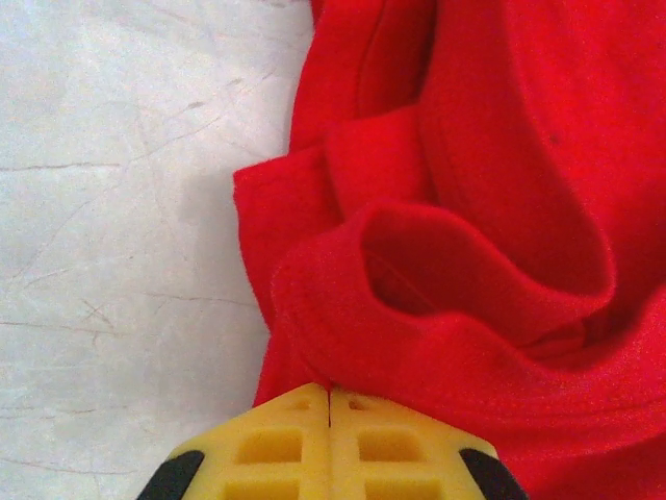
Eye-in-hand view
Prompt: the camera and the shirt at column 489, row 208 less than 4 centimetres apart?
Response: no

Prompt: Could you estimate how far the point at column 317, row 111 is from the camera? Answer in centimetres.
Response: About 10.7 centimetres from the camera.

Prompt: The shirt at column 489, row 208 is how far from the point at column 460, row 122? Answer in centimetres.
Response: Somewhere around 2.1 centimetres.

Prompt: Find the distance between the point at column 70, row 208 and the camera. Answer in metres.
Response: Maybe 0.102 metres.

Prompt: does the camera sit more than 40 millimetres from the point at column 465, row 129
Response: yes

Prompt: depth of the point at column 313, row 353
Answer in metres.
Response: It's roughly 0.078 metres from the lens.

